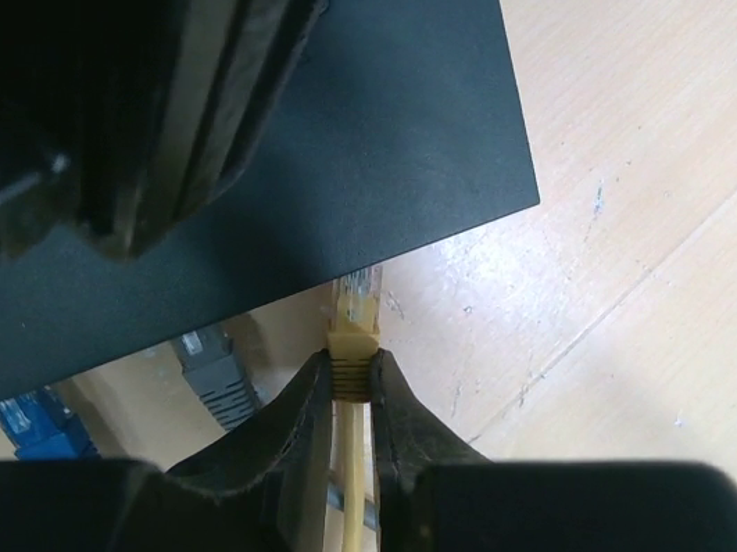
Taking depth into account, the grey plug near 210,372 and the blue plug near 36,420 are 1.6 inches apart.
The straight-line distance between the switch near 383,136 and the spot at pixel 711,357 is 5.5 inches.
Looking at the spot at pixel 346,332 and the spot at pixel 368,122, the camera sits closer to the spot at pixel 368,122.
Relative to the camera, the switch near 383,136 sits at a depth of 4.7 inches.
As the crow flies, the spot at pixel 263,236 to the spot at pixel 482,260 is 2.6 inches.
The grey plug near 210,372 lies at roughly 5.6 inches from the camera.
